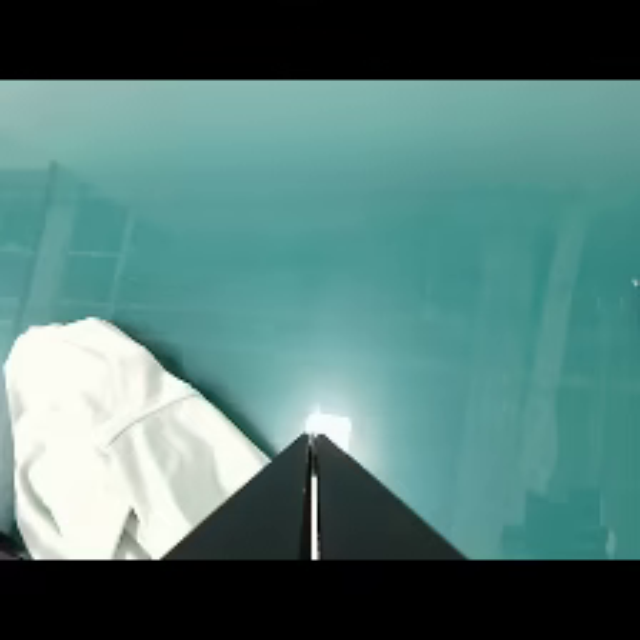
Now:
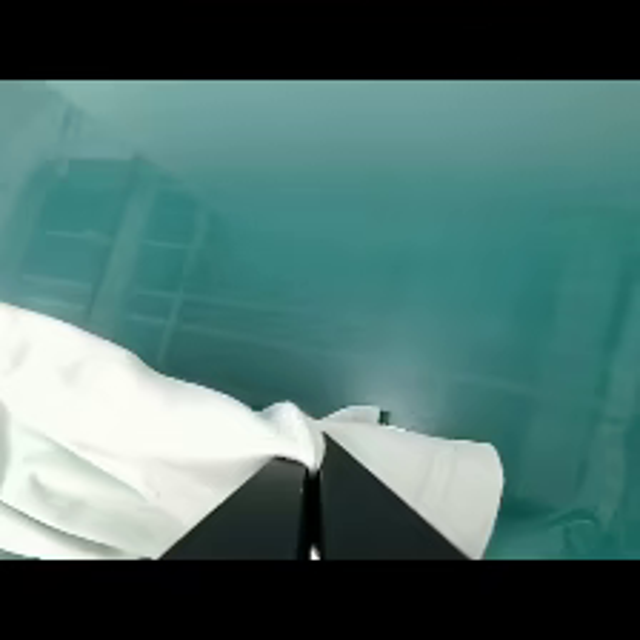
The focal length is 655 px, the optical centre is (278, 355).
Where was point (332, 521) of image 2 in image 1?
on the gripper
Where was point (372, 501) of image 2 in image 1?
on the gripper
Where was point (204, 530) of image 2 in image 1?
on the gripper
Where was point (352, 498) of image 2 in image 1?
on the gripper
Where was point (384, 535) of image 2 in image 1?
on the gripper
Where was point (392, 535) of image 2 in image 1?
on the gripper
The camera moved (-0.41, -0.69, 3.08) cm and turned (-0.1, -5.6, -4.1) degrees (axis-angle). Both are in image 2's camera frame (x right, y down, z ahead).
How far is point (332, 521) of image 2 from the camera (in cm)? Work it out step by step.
Match in image 1: it moves with the camera, so can't triangulate
Depth: about 11.7 cm
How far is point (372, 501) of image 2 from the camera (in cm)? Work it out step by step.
Match in image 1: it moves with the camera, so can't triangulate
Depth: about 12.4 cm
